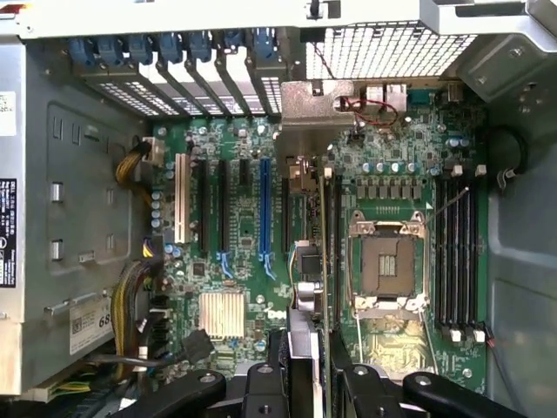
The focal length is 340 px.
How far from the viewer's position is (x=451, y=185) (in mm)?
314

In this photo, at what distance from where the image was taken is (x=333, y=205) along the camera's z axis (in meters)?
0.327

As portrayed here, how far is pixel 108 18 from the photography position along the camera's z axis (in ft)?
0.624

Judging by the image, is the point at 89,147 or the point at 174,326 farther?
the point at 174,326

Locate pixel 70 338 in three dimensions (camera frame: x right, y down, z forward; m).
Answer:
(-0.147, 0.089, 0.240)

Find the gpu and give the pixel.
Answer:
[325,252]

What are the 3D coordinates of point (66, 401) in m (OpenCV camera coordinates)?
(-0.172, 0.154, 0.276)

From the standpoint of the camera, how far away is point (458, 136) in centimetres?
31.9

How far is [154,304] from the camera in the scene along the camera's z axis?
13.36 inches

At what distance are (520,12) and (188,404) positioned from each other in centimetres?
24.4

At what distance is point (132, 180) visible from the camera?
1.028ft

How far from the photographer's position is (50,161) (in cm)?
22.1

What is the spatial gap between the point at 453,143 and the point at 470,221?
2.90 inches

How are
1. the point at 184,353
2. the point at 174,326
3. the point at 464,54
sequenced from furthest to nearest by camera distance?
1. the point at 174,326
2. the point at 184,353
3. the point at 464,54

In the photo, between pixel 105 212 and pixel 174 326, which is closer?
pixel 105 212

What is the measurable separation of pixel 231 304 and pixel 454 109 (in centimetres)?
28.1

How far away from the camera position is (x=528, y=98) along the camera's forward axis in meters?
0.247

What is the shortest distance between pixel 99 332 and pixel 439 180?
1.059ft

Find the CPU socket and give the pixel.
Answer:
[388,266]
